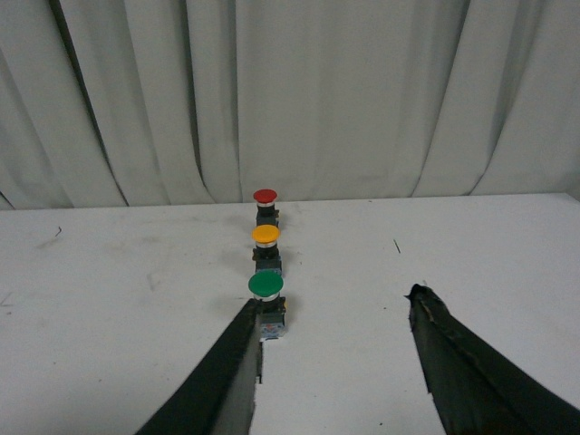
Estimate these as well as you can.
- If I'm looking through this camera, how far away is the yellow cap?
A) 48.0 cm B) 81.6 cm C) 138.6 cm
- A)
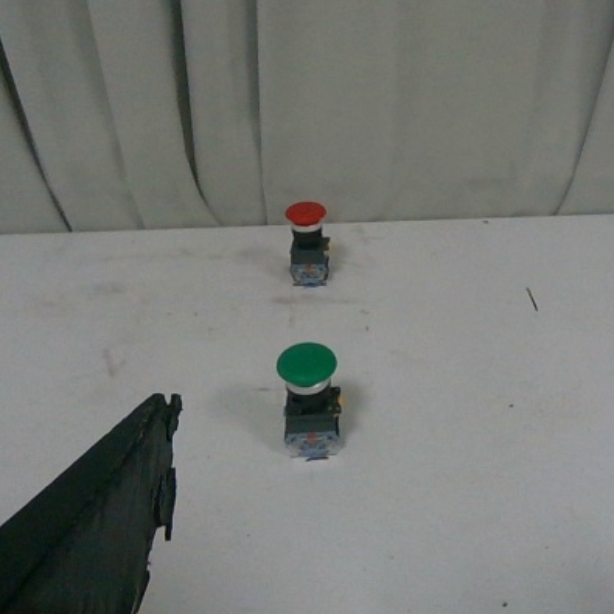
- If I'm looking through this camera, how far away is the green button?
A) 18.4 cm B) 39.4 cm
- B)
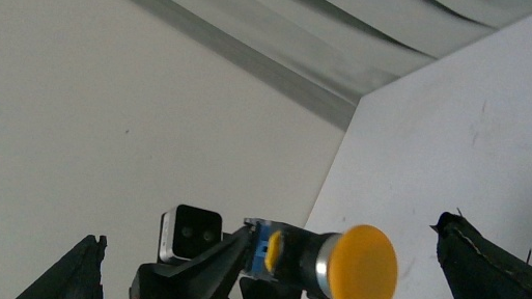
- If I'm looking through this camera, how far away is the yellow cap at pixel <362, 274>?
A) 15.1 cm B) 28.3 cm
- A)
